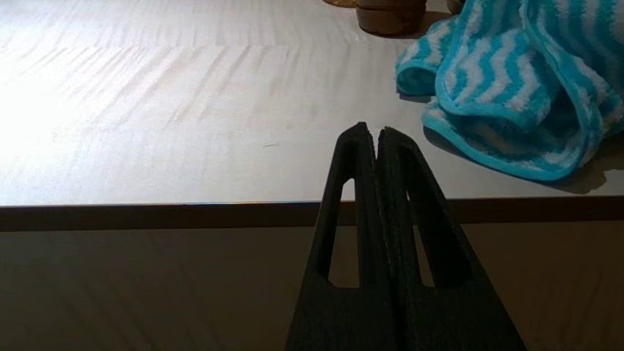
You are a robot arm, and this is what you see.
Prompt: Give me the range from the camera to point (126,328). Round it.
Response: 34 centimetres

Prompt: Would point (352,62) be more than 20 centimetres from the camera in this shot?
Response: Yep

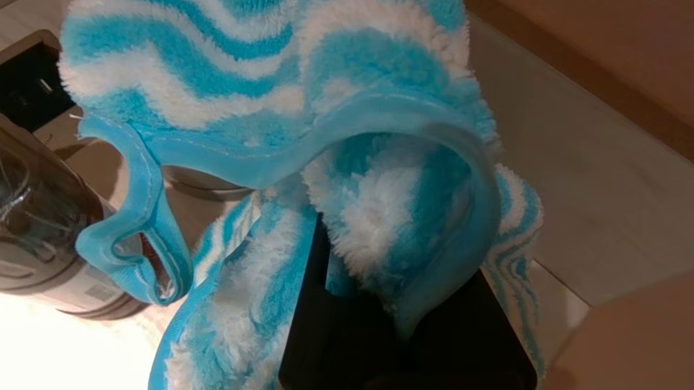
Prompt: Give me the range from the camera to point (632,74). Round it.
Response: 20 centimetres

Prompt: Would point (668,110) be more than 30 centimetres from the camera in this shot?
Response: Nope

